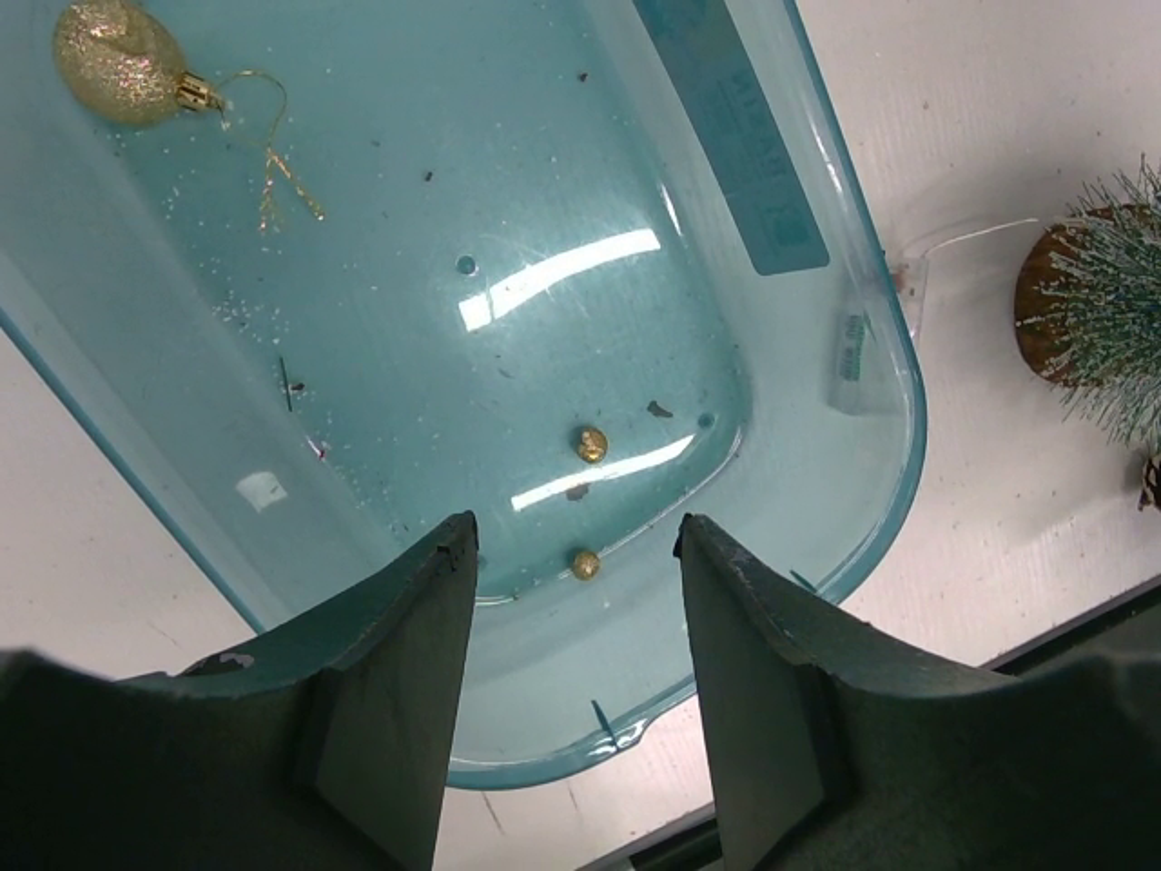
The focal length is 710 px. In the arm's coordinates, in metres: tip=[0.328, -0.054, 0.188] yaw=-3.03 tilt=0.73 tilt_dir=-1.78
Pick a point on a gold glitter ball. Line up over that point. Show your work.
Gold glitter ball: pixel (118, 62)
Going straight down, the gripper lands at: (473, 407)
Error right in the picture ≈ -0.116 m
Error up in the picture ≈ 0.123 m
Picture right, in the arm's axes = (cos(yaw), sin(yaw)) = (cos(-3.03), sin(-3.03)) = (-0.994, -0.111)
Picture up, in the arm's axes = (-sin(yaw), cos(yaw)) = (0.111, -0.994)
Move = error right · picture right + error up · picture up = -0.116 · (-0.994, -0.111) + 0.123 · (0.111, -0.994) = (0.129, -0.109) m
Target = tip + move = (0.328, -0.054) + (0.129, -0.109) = (0.457, -0.163) m
Length of the move = √(0.129² + (-0.109)²) = 0.169 m
Lined up before moving (within 0.02 m)? 0.169 ≥ 0.02, so no
